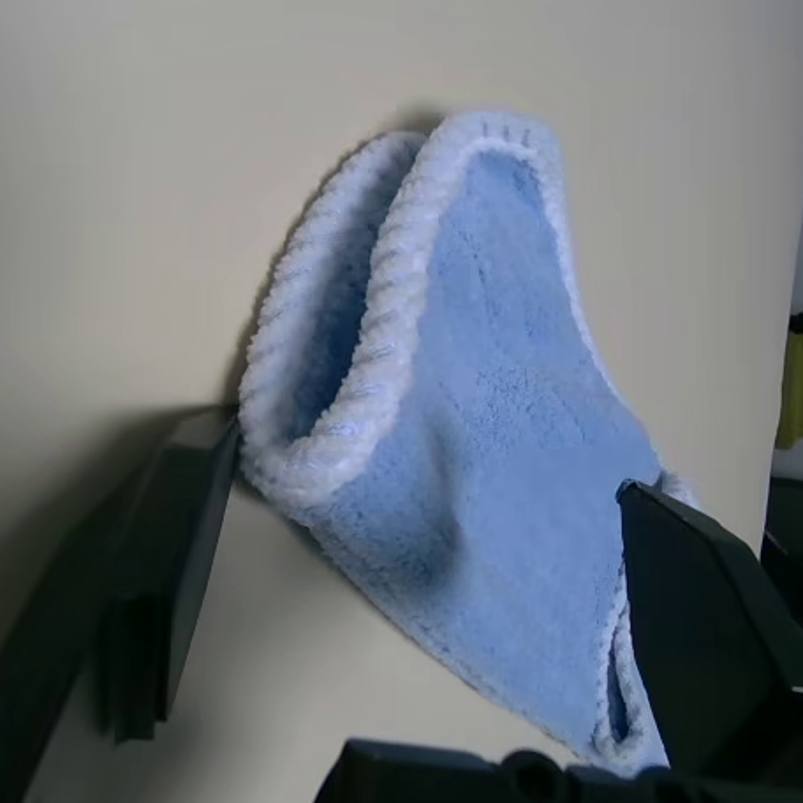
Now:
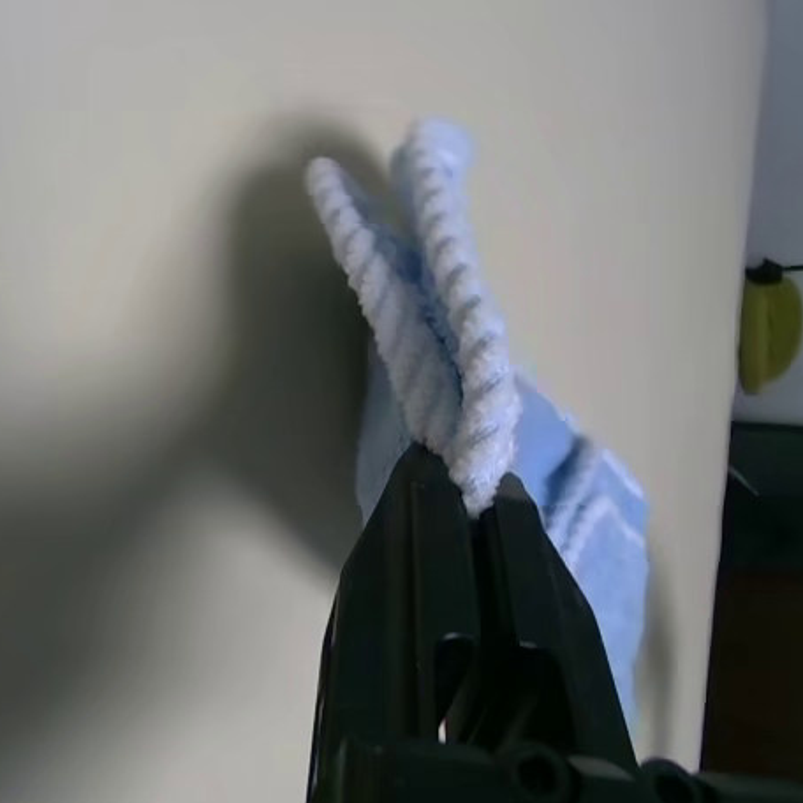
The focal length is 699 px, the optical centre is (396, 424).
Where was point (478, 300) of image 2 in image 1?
moved
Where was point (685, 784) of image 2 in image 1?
on the gripper
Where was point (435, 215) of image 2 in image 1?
moved
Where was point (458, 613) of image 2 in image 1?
on the gripper
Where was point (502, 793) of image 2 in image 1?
on the gripper
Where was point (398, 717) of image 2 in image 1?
on the gripper
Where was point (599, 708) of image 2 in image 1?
on the gripper
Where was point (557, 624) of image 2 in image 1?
on the gripper
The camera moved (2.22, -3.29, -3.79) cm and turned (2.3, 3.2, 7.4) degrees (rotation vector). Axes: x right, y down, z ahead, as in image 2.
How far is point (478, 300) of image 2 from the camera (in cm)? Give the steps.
In image 1: it moved, so can't triangulate
Estimated depth ≈ 12.1 cm
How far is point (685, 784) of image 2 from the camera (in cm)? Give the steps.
In image 1: it moves with the camera, so can't triangulate
Estimated depth ≈ 6.1 cm
